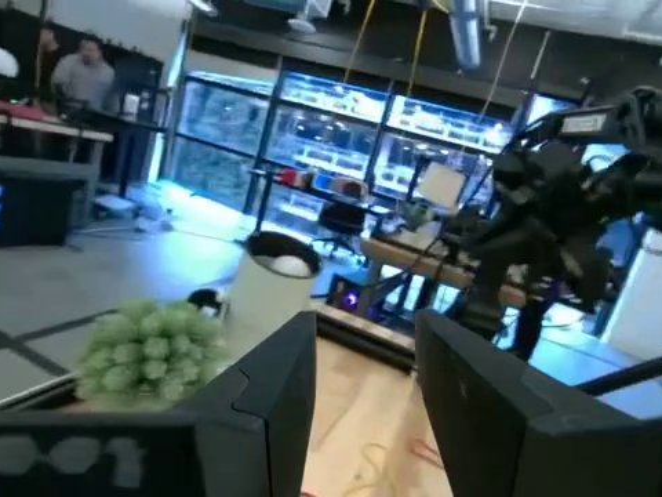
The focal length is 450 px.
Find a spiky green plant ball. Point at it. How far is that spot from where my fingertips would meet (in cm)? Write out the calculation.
Where the fingertips would meet: at (371, 331), depth ≈ 11.0 cm
Spiky green plant ball: at (153, 354), depth ≈ 39.4 cm
Ahead = object depth - fingertip depth = 39.4 - 11.0 = 28.4 cm
Right of the fingertips ≈ -16.6 cm
Down from the fingertips ≈ 7.0 cm
Total distance = sqrt(ahead^2 + right^2 + down^2) = sqrt(28.4^2 + (-16.6)^2 + 7.0^2) = 33.6 cm
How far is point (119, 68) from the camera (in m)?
4.23
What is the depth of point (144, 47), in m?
4.67
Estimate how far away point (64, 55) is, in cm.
363.4
